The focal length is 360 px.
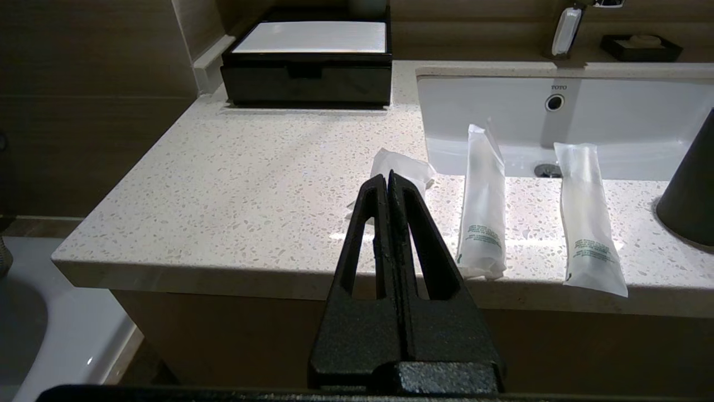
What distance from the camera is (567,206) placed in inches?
12.30

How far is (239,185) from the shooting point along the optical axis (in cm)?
35.9

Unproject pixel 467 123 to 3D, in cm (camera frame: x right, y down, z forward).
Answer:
(19.4, -14.4, 64.1)

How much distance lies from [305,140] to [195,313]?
0.216 m

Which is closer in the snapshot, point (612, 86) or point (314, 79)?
point (314, 79)

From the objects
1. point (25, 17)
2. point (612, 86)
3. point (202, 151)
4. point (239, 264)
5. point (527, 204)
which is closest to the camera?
point (239, 264)

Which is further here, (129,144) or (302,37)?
(129,144)

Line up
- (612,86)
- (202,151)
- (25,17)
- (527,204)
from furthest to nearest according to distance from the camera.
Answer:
(612,86), (25,17), (202,151), (527,204)

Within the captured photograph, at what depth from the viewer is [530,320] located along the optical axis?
1.011 ft

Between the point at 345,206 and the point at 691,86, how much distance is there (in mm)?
609

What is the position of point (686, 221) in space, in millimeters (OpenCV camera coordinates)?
(265, 13, 291)

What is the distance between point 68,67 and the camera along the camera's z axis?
50.6 centimetres

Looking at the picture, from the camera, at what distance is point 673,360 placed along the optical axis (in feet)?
1.124

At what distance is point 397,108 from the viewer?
0.483 meters

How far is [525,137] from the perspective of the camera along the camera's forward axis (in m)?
0.649

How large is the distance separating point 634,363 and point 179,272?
0.427m

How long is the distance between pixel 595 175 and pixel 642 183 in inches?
2.02

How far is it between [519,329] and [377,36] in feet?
1.322

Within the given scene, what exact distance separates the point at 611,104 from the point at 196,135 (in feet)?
2.086

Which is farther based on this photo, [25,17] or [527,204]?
[25,17]

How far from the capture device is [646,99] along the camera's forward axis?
0.583 meters

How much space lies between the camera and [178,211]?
0.332 metres

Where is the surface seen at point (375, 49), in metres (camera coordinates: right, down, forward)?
(0.022, -0.196, 0.457)
